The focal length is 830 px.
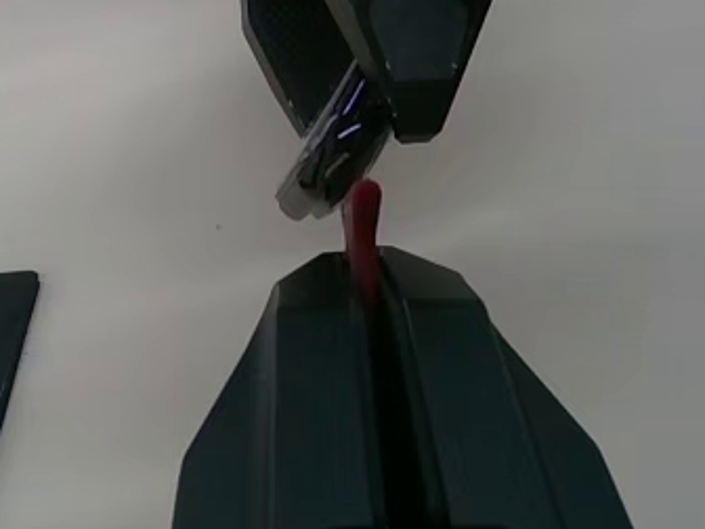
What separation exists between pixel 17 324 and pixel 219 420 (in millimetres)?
162

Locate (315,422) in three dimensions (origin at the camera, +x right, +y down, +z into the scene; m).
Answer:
(-0.003, 0.012, 0.066)

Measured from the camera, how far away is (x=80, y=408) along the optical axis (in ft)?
0.651

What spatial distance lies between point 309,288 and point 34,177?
0.186 metres

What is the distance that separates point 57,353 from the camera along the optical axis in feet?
0.681

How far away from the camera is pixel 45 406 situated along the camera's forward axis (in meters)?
0.201

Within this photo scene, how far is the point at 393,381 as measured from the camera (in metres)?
0.076

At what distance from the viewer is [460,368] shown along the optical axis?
7.3cm

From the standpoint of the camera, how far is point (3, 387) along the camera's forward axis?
20.4 centimetres

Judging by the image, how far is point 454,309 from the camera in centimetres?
7.8

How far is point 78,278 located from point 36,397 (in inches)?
1.29

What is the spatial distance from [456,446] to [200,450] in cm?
2.0

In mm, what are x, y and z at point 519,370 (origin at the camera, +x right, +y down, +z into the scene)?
(15, 9, 75)

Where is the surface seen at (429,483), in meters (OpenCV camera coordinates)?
(0.006, 0.017, 0.065)

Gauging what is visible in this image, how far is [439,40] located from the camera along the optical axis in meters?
0.097

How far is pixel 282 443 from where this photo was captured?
6.5cm
